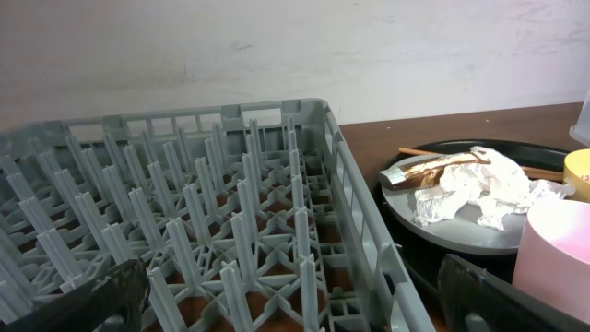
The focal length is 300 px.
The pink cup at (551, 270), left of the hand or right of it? Right.
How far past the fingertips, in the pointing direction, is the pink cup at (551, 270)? About 8.2 centimeters.
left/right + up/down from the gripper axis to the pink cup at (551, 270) Right by 17.8 centimeters; down by 8.3 centimeters.
